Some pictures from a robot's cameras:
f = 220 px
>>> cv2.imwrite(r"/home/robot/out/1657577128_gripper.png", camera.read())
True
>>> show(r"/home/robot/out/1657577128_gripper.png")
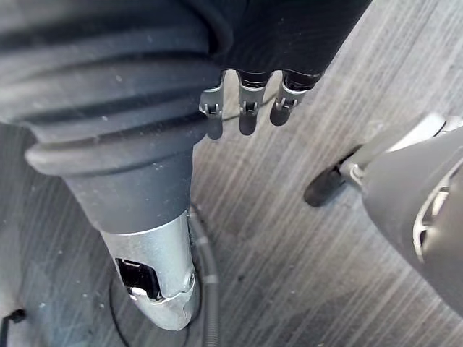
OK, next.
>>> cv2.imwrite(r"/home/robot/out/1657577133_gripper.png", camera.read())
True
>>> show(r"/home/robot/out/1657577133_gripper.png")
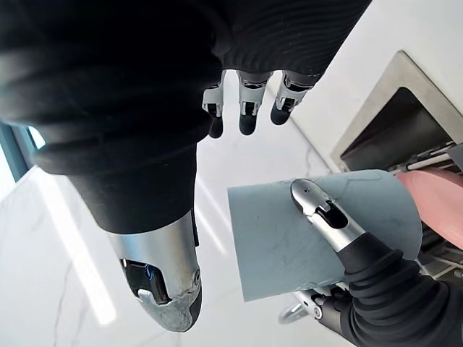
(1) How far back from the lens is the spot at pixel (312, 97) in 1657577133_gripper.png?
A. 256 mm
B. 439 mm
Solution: B. 439 mm
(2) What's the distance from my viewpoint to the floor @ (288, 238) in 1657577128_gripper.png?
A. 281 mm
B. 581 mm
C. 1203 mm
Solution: B. 581 mm
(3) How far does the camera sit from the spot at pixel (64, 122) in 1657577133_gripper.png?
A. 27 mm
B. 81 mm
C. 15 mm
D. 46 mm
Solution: D. 46 mm
